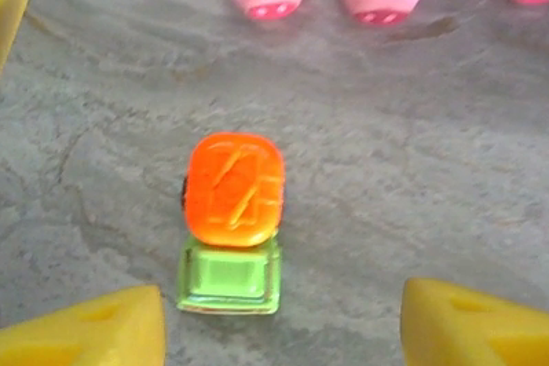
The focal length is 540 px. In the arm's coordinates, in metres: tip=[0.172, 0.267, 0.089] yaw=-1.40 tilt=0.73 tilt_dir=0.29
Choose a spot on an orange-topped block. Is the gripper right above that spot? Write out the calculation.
Orange-topped block: at (231, 230)
Spot straight below the gripper: (309, 286)
Error right in the image: about -0.017 m
Error up in the image: about 0.015 m
Image right, in the arm's axes = (cos(yaw), sin(yaw)) = (cos(-1.40), sin(-1.40)) = (0.170, -0.985)
Image up, in the arm's axes = (-sin(yaw), cos(yaw)) = (0.985, 0.170)
Move = error right * image right + error up * image up = -0.017 * (0.170, -0.985) + 0.015 * (0.985, 0.170) = (0.012, 0.019) m
New position = tip + move = (0.172, 0.267) + (0.012, 0.019) = (0.184, 0.286) m
Distance to move = sqrt(0.012^2 + 0.019^2) = 0.022 m
Lined up (within 0.02 m)? 0.022 >= 0.02, so no
